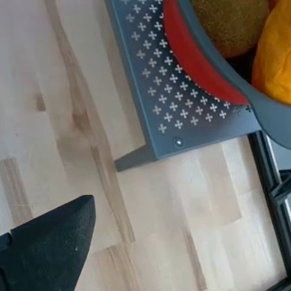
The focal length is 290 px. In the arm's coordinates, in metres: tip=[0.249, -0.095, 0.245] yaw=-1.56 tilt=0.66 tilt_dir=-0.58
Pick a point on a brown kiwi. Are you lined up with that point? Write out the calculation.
Brown kiwi: pixel (228, 22)
Spot straight below the gripper: (98, 210)
Gap right in the picture ≈ 0.041 m
Gap up in the picture ≈ 0.117 m
Picture right, in the arm's axes = (cos(yaw), sin(yaw)) = (cos(-1.56), sin(-1.56)) = (0.011, -1.000)
Picture up, in the arm's axes = (-sin(yaw), cos(yaw)) = (1.000, 0.011)
Move = gap right · picture right + gap up · picture up = 0.041 · (0.011, -1.000) + 0.117 · (1.000, 0.011) = (0.117, -0.040) m
Goal = tip + move = (0.249, -0.095) + (0.117, -0.040) = (0.366, -0.135) m
Distance to move = √(0.117² + (-0.040)²) = 0.124 m
Lined up (within 0.02 m)? 0.124 ≥ 0.02, so no
